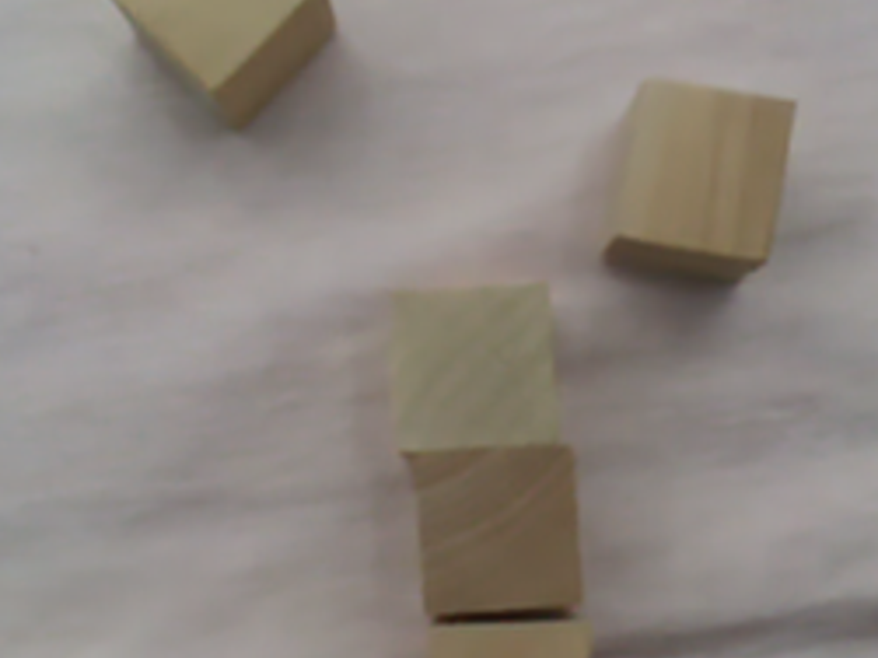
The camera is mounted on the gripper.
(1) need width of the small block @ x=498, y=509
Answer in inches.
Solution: 1.1 inches.
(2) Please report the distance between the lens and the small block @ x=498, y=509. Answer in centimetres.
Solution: 29.0 centimetres.
